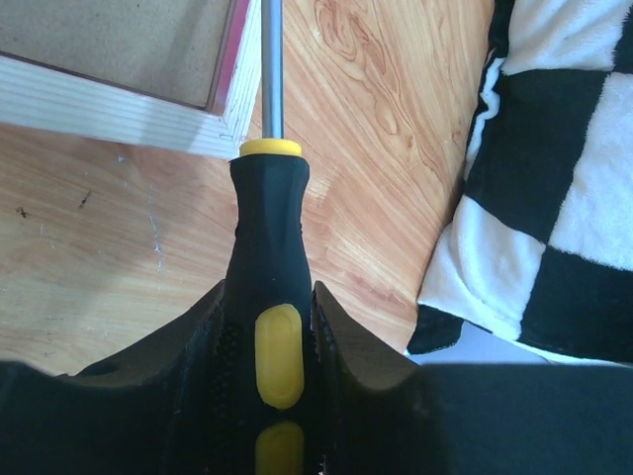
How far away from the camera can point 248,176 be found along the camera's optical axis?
3.85 inches

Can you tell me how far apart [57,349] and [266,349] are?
3.54 inches

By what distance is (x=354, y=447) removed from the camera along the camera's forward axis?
0.205 ft

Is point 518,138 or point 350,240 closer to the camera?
point 350,240

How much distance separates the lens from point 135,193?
144 mm

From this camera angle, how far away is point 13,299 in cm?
12.1

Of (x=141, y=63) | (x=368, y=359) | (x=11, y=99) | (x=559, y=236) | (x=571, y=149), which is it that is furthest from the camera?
(x=559, y=236)

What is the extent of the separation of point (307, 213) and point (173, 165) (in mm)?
101

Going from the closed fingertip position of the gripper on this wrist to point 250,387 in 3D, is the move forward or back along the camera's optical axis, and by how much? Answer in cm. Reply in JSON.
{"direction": "back", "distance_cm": 5.4}

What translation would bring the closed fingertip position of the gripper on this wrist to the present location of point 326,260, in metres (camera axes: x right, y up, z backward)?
(0.022, 0.003, -0.133)

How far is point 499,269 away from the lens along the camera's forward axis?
1.411 feet

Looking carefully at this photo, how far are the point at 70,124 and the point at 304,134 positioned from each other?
117mm

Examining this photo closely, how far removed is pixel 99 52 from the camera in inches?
4.62

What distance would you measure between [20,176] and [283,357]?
3.46 inches

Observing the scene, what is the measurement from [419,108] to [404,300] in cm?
21.7

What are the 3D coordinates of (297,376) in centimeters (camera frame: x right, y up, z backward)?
(-0.5, -3.1, -9.6)

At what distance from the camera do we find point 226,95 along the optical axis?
0.526ft

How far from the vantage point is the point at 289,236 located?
0.102 meters

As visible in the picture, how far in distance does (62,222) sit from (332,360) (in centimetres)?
9.5

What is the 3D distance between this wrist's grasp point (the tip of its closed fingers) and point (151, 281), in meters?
0.052

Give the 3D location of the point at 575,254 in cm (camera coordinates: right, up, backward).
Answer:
(22.3, -1.5, -38.2)

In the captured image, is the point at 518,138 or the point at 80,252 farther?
the point at 518,138

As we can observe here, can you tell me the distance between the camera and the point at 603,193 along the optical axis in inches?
13.79

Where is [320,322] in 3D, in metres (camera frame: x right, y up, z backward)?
(0.001, -0.021, -0.109)

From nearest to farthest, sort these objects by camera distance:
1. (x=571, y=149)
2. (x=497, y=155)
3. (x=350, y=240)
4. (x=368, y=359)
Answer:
(x=368, y=359) < (x=350, y=240) < (x=571, y=149) < (x=497, y=155)

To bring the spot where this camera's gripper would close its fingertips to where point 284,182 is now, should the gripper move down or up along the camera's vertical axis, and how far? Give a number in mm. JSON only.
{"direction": "up", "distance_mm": 32}

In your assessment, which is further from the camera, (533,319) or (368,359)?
(533,319)
